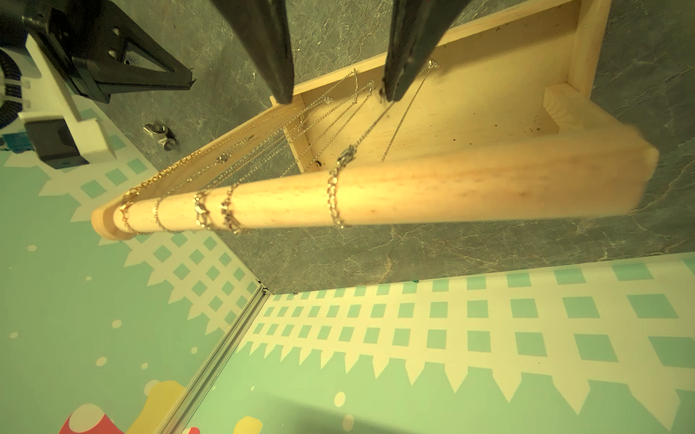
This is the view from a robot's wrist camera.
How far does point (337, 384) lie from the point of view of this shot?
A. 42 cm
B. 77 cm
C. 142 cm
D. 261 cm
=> A
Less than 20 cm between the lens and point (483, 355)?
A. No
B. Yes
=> A
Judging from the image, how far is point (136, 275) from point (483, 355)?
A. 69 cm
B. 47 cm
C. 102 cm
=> A
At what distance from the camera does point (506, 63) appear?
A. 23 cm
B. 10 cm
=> A
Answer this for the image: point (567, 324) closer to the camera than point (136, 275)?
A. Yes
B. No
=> A
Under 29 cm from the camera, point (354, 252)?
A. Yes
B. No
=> B
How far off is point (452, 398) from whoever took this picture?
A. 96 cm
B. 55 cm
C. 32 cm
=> C
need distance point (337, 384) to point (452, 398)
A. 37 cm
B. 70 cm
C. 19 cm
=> C
